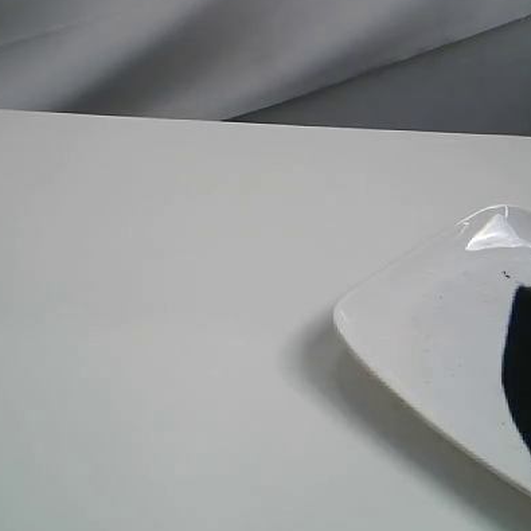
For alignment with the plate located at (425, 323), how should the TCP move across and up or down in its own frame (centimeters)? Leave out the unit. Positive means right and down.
(11.3, 14.7)
